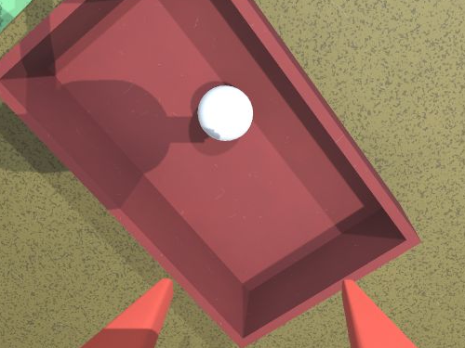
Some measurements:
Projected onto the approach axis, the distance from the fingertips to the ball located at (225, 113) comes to 17 cm.
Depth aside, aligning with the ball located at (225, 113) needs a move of 3 cm left and 1 cm up.
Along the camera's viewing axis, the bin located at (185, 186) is 36 cm out.
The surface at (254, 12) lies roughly 17 cm from the fingertips.
